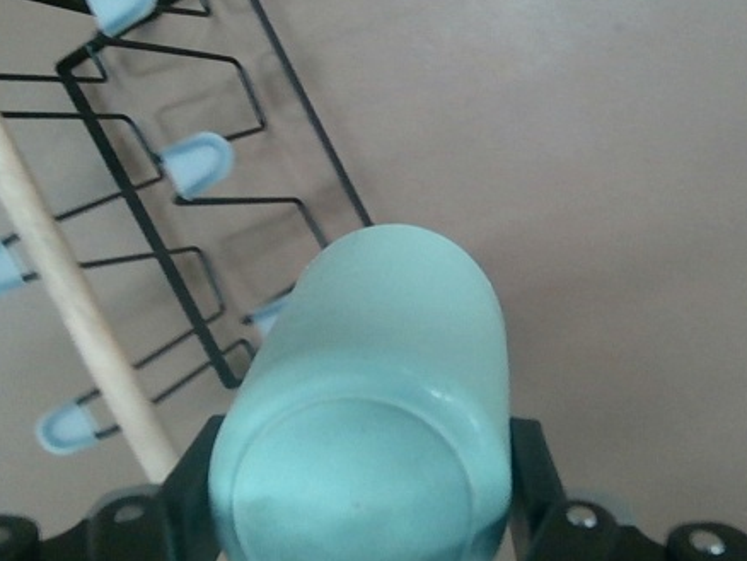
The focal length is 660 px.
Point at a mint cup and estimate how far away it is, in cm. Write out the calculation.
Location: (362, 474)
Endpoints: (225, 420), (507, 420)
Span in pixels = 507 - 225 = 282 px
Real span ~ 5.2 cm
Distance from the camera = focal length * real span / span in pixels = 660 * 5.2 / 282 = 12.2 cm
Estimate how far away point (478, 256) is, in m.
0.389
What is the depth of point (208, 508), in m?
0.128
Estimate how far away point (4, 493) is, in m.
0.468
